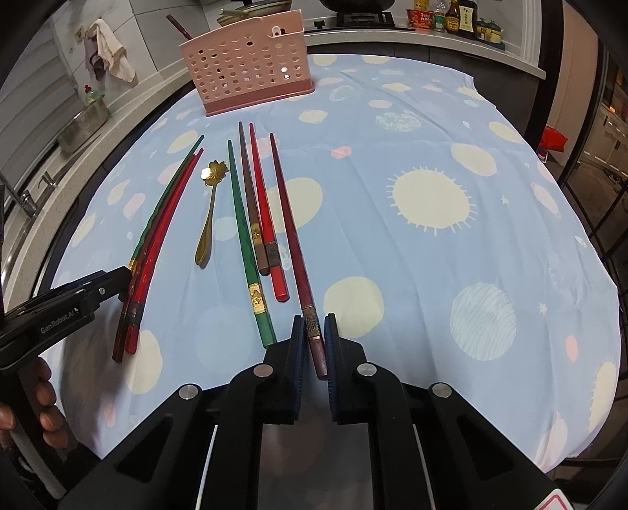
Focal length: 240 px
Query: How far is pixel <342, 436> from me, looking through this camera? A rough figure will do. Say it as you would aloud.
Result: ninety-five millimetres
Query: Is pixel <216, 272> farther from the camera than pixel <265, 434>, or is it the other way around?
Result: pixel <216, 272>
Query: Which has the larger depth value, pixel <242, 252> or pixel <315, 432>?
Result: pixel <242, 252>
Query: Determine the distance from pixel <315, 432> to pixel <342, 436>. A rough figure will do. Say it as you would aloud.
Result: thirteen millimetres
